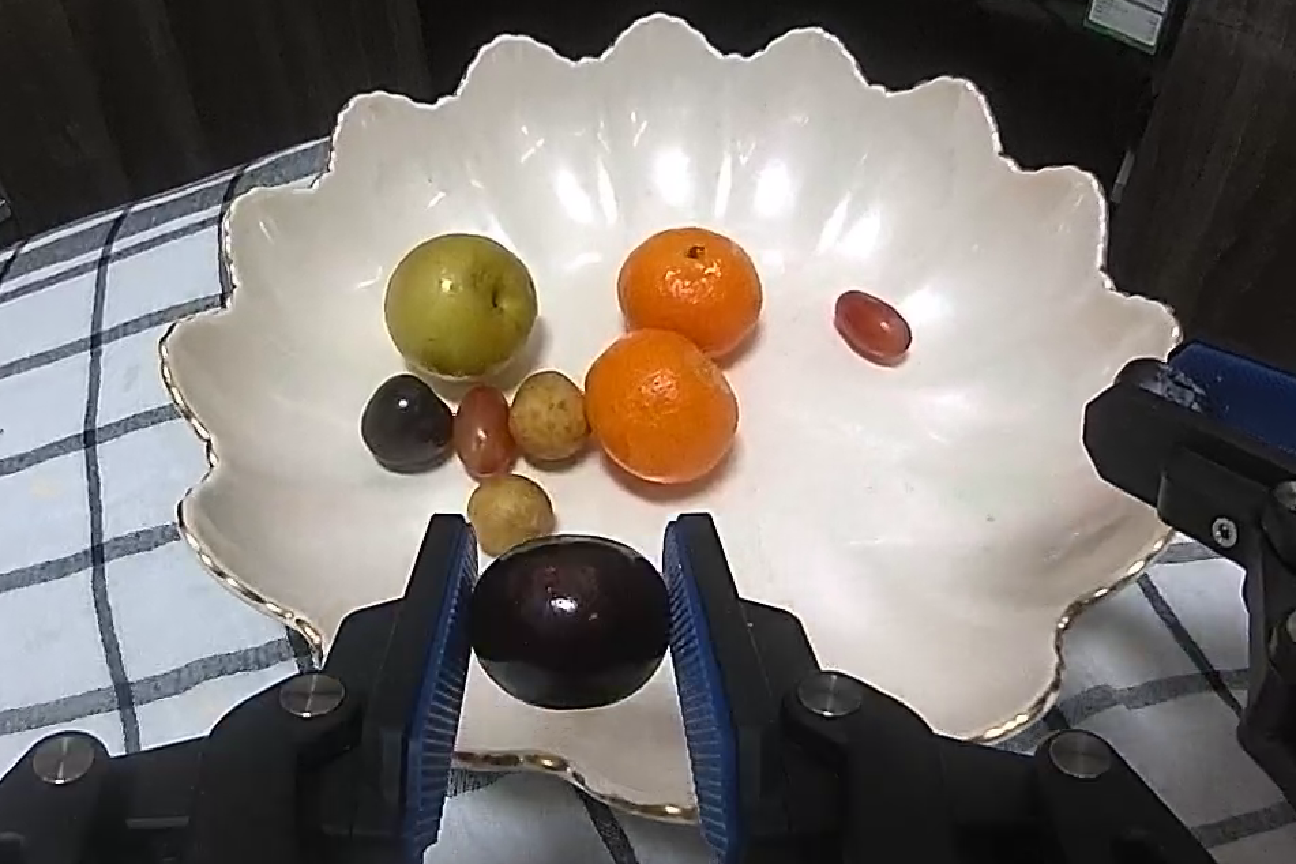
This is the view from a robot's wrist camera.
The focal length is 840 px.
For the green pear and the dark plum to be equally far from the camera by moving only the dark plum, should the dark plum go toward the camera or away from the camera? Away from the camera.
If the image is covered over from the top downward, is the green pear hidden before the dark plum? Yes.
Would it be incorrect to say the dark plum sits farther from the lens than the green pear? Yes.
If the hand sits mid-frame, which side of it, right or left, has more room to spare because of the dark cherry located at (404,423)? Right.
